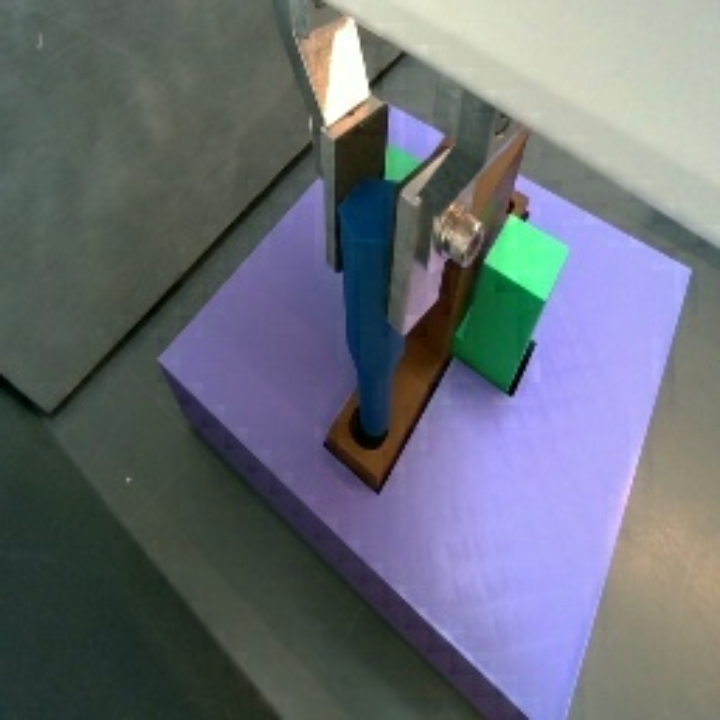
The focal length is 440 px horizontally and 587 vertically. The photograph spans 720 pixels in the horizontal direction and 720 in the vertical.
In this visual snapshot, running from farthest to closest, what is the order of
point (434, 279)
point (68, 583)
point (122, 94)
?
point (122, 94) → point (68, 583) → point (434, 279)

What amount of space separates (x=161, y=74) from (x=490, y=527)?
322mm

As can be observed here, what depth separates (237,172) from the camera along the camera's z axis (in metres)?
0.36

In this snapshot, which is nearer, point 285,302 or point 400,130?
point 285,302

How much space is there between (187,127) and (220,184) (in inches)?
1.52

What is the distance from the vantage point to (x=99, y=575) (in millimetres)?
199

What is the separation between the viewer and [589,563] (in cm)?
19.4

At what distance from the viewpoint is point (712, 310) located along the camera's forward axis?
0.32 metres

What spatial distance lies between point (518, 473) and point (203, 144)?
11.42 inches

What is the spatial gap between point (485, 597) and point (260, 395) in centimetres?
13.1

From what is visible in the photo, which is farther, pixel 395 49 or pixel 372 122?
pixel 395 49

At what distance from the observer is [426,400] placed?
23.5cm

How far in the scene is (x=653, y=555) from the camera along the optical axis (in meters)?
0.25

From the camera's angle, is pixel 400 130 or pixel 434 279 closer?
pixel 434 279

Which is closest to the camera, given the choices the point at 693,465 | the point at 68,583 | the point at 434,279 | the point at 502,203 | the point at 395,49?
the point at 434,279

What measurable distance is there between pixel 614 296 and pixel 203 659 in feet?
0.89

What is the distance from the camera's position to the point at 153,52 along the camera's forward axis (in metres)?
0.32

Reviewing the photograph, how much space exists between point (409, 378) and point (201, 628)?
147 mm

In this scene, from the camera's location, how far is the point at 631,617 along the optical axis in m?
0.23

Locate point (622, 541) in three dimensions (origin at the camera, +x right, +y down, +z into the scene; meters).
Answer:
(0.157, 0.077, 0.251)

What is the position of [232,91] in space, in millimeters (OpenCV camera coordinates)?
(-97, -166, 356)

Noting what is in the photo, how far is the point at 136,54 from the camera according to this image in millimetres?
312

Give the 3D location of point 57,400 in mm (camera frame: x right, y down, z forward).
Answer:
(-193, 19, 287)
